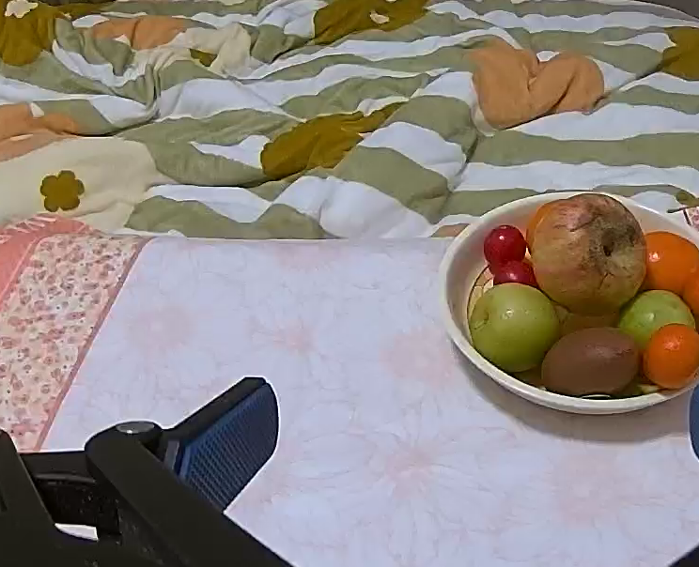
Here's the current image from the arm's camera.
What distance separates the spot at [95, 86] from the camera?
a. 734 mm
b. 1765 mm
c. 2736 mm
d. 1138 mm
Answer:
d.
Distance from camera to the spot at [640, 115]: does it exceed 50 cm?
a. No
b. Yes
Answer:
b.
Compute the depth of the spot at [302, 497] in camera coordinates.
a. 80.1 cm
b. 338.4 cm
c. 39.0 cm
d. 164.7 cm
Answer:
c.
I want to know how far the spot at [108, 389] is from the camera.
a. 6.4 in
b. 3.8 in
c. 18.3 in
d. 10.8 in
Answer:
c.
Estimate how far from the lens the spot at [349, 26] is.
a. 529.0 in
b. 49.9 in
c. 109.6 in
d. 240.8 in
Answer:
b.
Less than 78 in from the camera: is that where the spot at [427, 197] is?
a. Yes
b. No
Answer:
a.
